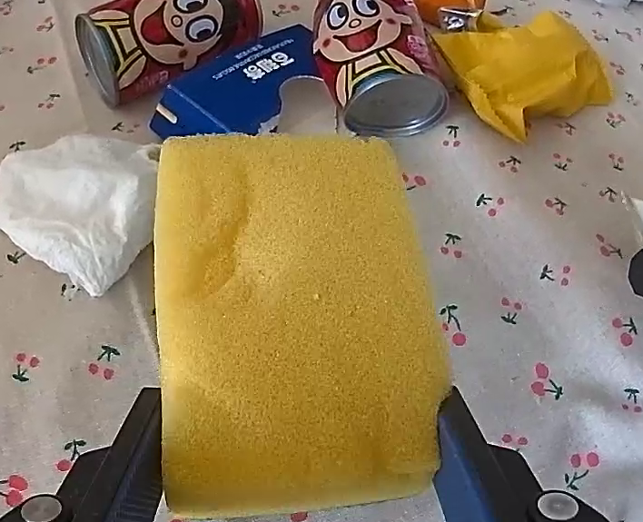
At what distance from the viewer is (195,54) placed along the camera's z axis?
247 mm

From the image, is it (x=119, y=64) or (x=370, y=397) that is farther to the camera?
(x=119, y=64)

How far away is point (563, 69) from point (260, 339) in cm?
23.3

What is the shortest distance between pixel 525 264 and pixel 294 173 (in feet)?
0.449

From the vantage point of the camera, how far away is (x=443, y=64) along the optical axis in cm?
25.2

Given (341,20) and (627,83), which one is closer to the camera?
(341,20)

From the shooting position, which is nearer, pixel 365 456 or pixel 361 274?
pixel 365 456

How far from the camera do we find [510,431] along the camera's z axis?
193 mm

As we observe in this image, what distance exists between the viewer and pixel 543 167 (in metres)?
0.254

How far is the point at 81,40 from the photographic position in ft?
0.790

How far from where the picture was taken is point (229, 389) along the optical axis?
4.21 inches

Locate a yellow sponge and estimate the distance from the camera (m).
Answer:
(287, 318), 0.117 m

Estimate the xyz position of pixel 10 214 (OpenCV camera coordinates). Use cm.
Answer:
(-11.9, -1.8, 19.0)

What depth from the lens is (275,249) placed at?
124mm

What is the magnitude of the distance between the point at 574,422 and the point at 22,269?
228mm

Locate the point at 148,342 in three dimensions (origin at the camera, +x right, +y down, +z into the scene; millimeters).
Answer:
(-63, 30, 195)

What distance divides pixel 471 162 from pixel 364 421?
17.6 cm

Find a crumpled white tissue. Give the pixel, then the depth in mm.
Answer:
(74, 210), 195 mm

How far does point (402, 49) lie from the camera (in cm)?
23.0
